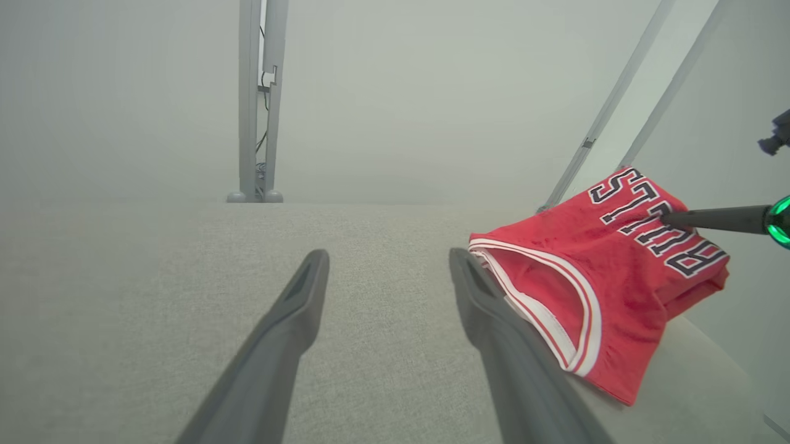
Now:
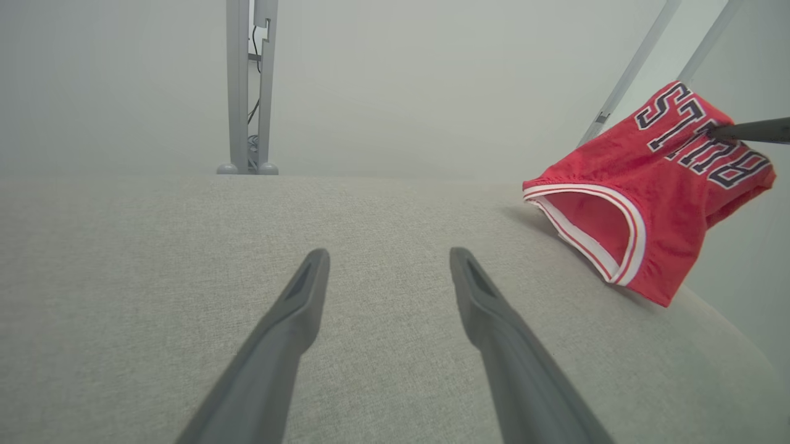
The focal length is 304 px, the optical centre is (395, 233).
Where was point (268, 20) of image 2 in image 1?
[275, 66]
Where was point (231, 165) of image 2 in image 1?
[239, 193]
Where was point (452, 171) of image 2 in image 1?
[446, 195]
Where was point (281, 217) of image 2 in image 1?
[284, 240]
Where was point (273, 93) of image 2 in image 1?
[279, 128]
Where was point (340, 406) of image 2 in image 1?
[329, 394]
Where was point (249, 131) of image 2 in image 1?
[257, 159]
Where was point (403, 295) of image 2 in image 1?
[386, 306]
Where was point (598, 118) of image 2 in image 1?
[585, 143]
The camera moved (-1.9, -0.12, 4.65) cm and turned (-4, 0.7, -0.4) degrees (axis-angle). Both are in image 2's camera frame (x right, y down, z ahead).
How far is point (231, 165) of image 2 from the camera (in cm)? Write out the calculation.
In image 1: (239, 193)
Lens distortion: small
With the camera's turn undone = (239, 193) rotated by (4, -0.7, 0.4) degrees = (233, 170)
Parallax in y = 170 − 165 = 5 px, too small to triangulate
Depth by eye ≈ 62.0 cm
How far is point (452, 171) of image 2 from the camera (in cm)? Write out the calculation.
In image 1: (446, 195)
Lens distortion: small
With the camera's turn undone = (446, 195) rotated by (4, -0.7, 0.4) degrees = (443, 174)
Parallax in x = 443 − 452 = -9 px, too small to triangulate
Depth by eye ≈ 89.6 cm
